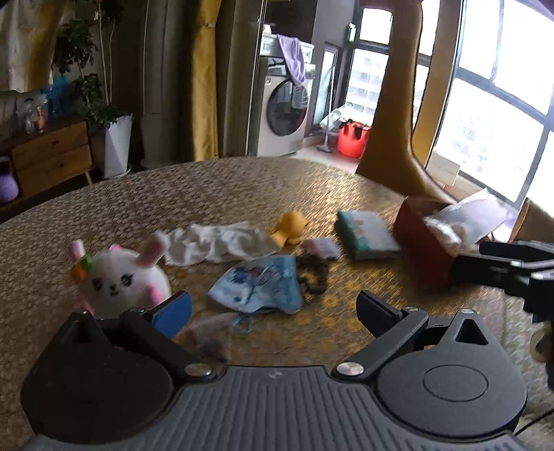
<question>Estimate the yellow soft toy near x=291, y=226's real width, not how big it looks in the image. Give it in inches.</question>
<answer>Measured across, the yellow soft toy near x=291, y=226 comes to 1.7in.</answer>
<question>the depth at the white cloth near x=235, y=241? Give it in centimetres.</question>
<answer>The estimated depth of the white cloth near x=235, y=241 from the camera is 38.7cm.</answer>
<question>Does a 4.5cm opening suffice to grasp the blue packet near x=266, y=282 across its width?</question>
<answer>No</answer>
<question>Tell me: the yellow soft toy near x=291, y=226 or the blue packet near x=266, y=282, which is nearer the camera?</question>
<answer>The nearer to the camera, of the yellow soft toy near x=291, y=226 and the blue packet near x=266, y=282, is the blue packet.</answer>
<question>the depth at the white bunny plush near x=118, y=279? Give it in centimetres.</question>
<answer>From the viewpoint of this photo, the white bunny plush near x=118, y=279 is 21.6cm away.</answer>
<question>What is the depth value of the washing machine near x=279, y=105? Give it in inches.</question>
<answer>Looking through the camera, the washing machine near x=279, y=105 is about 71.1in away.</answer>
